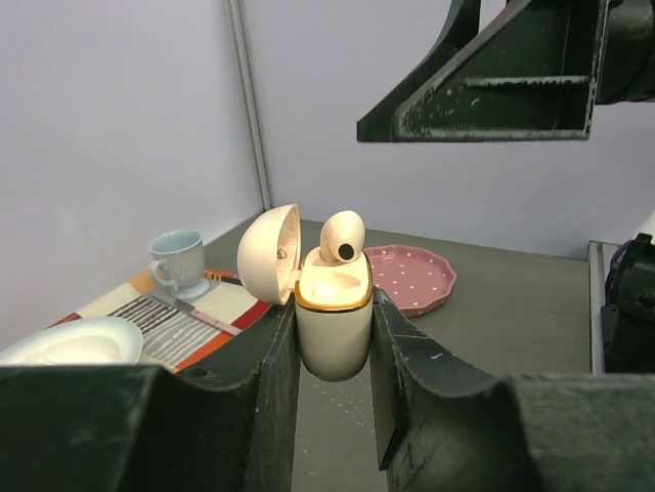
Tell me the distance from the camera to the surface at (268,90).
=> 90.2 cm.
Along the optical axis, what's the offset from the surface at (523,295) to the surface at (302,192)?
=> 37.8 cm.
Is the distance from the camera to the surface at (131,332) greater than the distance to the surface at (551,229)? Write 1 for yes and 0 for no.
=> 0
